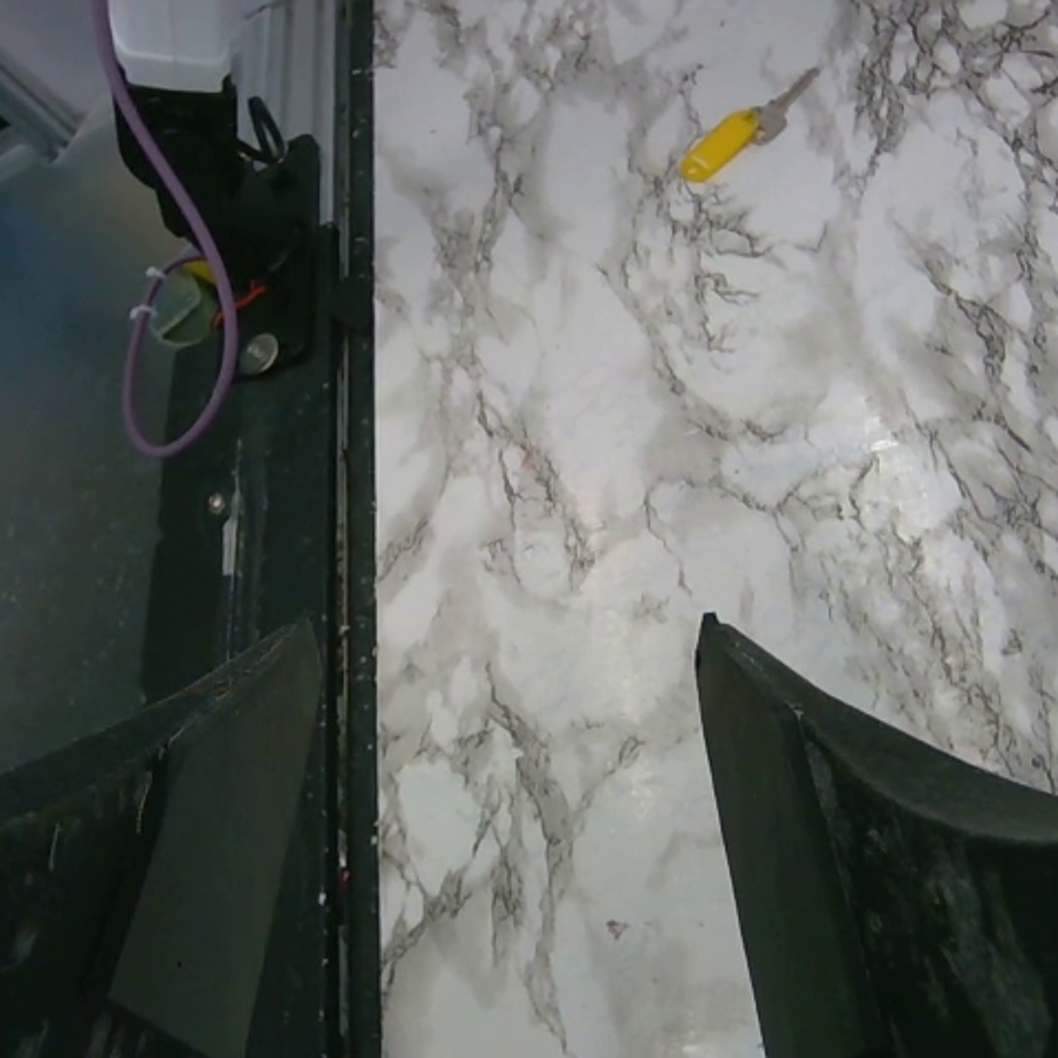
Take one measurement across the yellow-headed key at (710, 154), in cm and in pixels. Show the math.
Real size ≈ 5.1 cm
Opposite edges: (684, 178), (756, 113)
Size in the image = √((756 - 684)² + (178 - 113)²) = 97 px
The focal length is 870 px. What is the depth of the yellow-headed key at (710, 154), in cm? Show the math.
Depth = focal length · real size / size in the image = 870 · 5.1 / 97 = 45.7 cm
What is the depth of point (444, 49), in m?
0.600
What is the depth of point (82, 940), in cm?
7.3
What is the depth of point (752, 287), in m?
0.422
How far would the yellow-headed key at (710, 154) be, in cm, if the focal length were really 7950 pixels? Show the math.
Depth = focal length · real size / size in the image = 7950 · 5.1 / 97 = 418.0 cm
